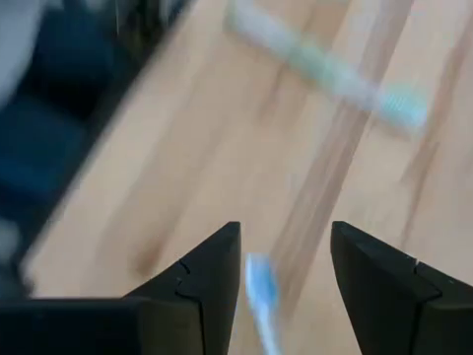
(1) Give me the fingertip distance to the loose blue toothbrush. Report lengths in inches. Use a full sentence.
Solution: Measured from the fingertips, the loose blue toothbrush is 4 inches away.
